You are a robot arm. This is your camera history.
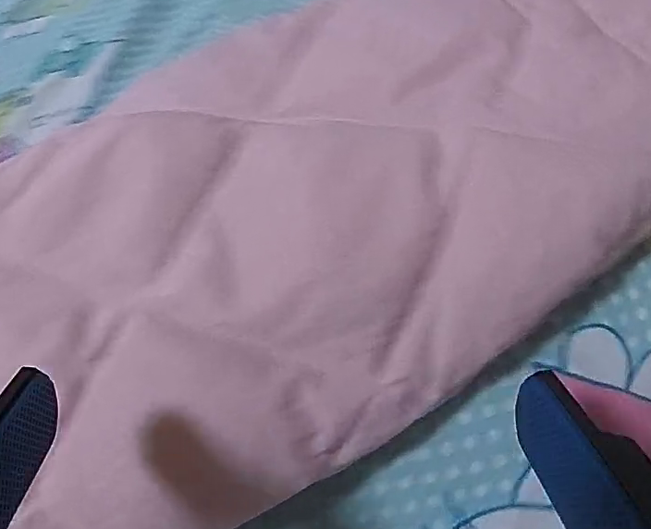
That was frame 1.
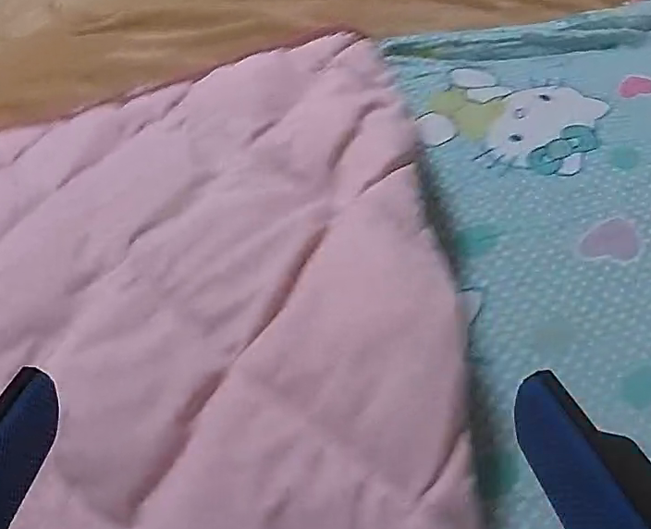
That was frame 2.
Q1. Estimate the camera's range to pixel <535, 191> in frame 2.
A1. ~299mm

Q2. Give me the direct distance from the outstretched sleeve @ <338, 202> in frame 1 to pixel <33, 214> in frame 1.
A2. ~97mm

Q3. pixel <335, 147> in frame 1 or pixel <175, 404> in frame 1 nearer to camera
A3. Pixel <175, 404> in frame 1

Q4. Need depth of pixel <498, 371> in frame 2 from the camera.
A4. ~246mm

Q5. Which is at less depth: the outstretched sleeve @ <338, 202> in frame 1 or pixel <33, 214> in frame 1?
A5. The outstretched sleeve @ <338, 202> in frame 1

